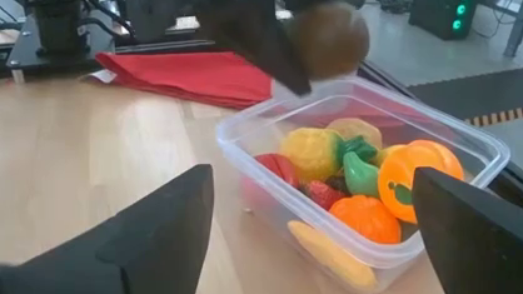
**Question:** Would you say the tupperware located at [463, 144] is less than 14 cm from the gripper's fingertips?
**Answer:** No

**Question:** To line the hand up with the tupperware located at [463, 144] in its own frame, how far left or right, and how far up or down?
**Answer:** Right 14.4 cm / down 7.9 cm

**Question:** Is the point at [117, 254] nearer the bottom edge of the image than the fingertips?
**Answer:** Yes

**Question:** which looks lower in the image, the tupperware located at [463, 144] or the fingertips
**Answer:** The fingertips

